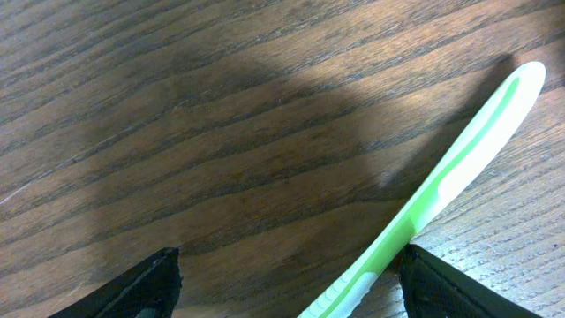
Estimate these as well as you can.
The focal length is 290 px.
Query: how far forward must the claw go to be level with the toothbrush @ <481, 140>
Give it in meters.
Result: The toothbrush @ <481, 140>: 0.014 m.
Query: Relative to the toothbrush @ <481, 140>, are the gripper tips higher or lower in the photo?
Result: In the photo, the gripper tips appear lower than the toothbrush @ <481, 140>.
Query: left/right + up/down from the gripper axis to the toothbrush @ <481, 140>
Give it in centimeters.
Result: Move 6.4 cm to the right and 3.7 cm up.
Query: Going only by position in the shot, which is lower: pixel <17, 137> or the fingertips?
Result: The fingertips are lower in the shot.
